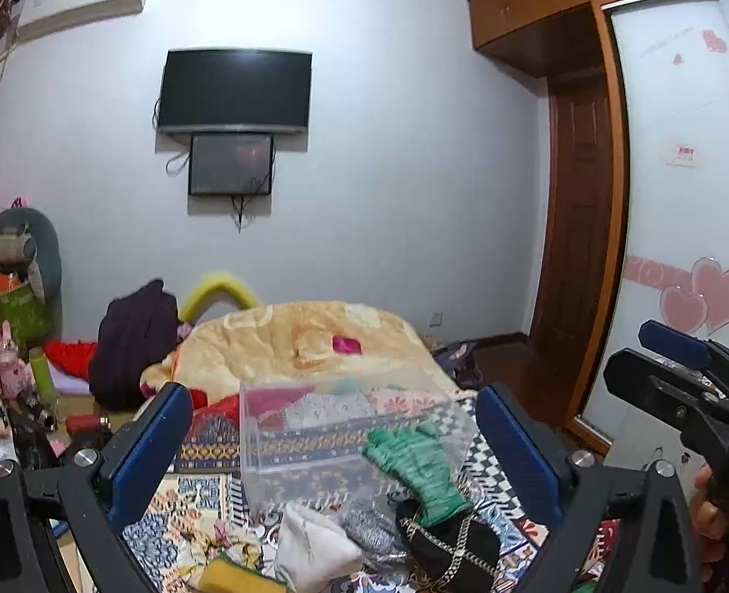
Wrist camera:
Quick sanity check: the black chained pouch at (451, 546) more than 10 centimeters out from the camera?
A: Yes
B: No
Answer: A: Yes
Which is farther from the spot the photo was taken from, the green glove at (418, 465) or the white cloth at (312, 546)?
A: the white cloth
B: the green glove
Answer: B: the green glove
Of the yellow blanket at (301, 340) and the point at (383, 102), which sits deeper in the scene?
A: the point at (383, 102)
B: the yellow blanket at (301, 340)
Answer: A: the point at (383, 102)
